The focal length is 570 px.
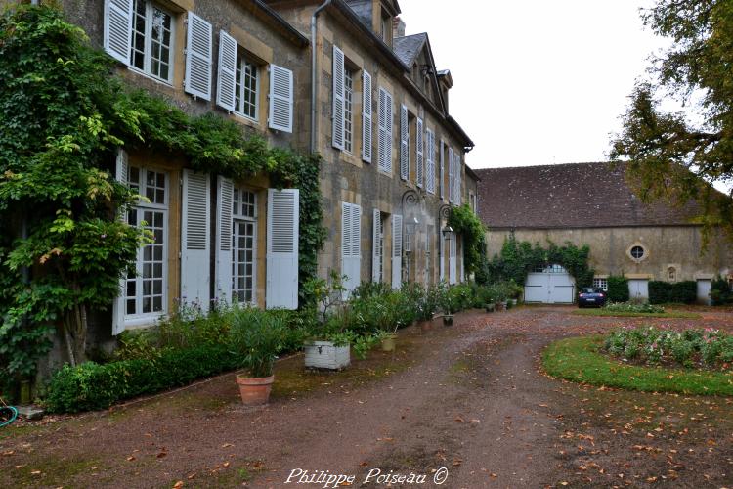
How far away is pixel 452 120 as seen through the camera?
68.6ft

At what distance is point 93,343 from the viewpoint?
6566 millimetres

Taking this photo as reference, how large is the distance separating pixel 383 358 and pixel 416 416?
349 cm

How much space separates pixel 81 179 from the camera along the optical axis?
19.6 ft

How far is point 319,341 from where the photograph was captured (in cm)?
810

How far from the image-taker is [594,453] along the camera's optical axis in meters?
4.77

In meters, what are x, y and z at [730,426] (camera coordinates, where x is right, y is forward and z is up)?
(3.59, 5.58, -1.80)

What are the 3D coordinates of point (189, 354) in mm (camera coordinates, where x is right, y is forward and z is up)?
(-2253, 7184, -1397)

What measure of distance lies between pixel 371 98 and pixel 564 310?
14970 millimetres

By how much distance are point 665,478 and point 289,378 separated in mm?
4765

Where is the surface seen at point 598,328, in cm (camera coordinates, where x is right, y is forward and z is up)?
(605, 1475, -218)

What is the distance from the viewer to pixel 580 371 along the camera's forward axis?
320 inches

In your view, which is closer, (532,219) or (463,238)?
(463,238)

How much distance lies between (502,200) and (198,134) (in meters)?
29.0

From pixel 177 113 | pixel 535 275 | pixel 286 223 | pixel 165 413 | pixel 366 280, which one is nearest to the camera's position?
pixel 165 413

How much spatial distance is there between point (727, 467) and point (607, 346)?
18.0 ft

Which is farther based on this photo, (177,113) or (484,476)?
(177,113)

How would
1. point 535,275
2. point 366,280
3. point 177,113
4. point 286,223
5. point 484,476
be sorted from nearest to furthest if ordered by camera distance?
1. point 484,476
2. point 177,113
3. point 286,223
4. point 366,280
5. point 535,275

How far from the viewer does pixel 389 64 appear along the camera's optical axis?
14727mm

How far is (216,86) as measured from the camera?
29.0 ft

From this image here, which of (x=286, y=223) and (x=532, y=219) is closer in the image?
(x=286, y=223)

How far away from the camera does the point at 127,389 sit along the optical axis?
6234 millimetres

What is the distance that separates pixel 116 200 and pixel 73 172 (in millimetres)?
636
